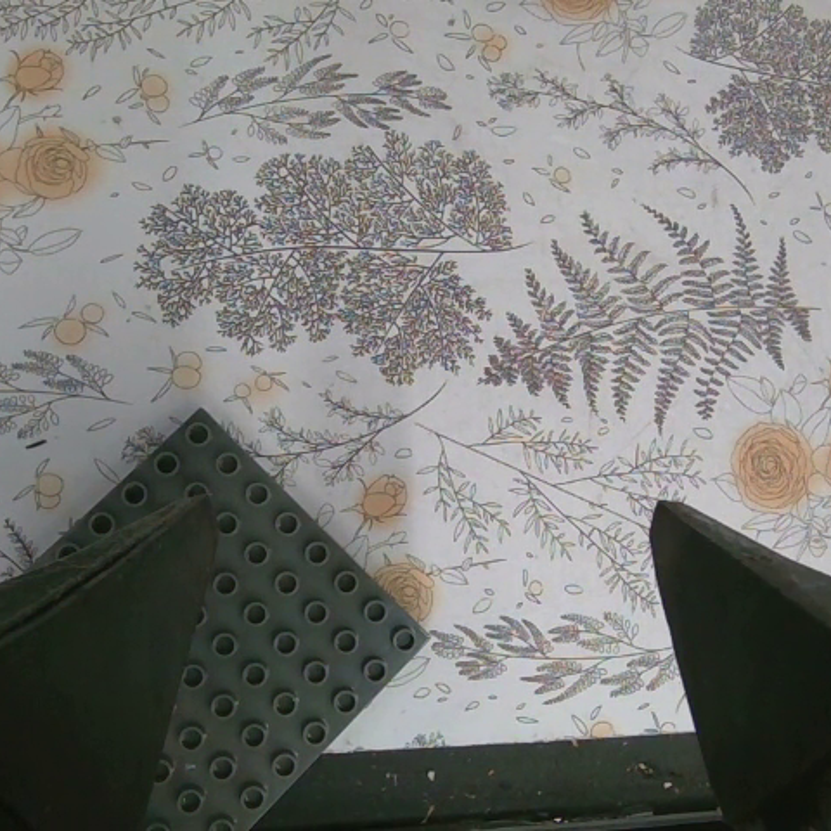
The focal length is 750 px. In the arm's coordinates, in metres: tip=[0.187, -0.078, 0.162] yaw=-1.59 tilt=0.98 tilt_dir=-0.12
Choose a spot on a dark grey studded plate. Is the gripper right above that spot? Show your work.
Dark grey studded plate: at (307, 636)
Going straight down, the gripper lands at: (374, 505)
Gap right in the image ~ -0.026 m
Gap up in the image ~ -0.050 m
Image right, in the arm's axes = (cos(yaw), sin(yaw)) = (cos(-1.59), sin(-1.59)) = (-0.019, -1.000)
Image up, in the arm's axes = (-sin(yaw), cos(yaw)) = (1.000, -0.019)
Move = gap right * image right + gap up * image up = -0.026 * (-0.019, -1.000) + (-0.050) * (1.000, -0.019) = (-0.050, 0.027) m
Target = tip + move = (0.187, -0.078) + (-0.050, 0.027) = (0.137, -0.051) m
Distance to move = sqrt((-0.050)**2 + 0.027**2) = 0.057 m
Lined up (within 0.02 m)? 0.057 >= 0.02, so no
